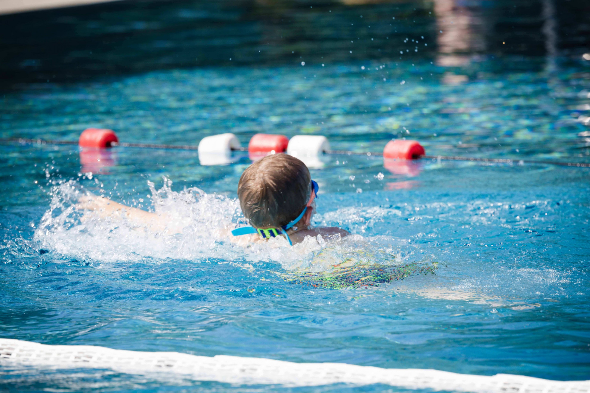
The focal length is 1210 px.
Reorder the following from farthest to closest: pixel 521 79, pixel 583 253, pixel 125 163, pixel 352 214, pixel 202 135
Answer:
pixel 521 79 → pixel 202 135 → pixel 125 163 → pixel 352 214 → pixel 583 253

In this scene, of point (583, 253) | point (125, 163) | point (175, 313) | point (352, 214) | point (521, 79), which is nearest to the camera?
point (175, 313)

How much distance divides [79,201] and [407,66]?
14.0 meters

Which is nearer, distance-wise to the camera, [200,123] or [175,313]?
[175,313]

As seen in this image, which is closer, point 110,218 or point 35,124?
point 110,218

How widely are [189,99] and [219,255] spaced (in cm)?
1296

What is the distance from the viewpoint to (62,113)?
1808 centimetres

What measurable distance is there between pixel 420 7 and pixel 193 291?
30817mm

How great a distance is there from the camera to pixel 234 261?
20.7ft

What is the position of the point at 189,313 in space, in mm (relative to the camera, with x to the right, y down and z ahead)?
(-452, 505, 5187)

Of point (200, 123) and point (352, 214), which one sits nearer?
point (352, 214)

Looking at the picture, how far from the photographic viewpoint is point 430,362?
4254 millimetres

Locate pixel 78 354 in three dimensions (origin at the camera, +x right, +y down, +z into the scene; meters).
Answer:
(-0.80, 0.58, 4.46)

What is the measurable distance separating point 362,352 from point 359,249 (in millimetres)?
1531

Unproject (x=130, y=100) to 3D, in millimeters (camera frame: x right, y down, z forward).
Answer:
(-2638, -1550, 19422)

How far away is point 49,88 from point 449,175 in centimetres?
1273

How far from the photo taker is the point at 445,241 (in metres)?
7.10

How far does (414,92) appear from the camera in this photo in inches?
725

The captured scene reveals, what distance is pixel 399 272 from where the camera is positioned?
5691 millimetres

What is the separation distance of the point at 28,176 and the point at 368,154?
11.4ft

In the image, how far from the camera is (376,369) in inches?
164

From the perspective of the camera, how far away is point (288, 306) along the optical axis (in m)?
5.25

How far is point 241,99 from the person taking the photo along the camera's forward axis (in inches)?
751
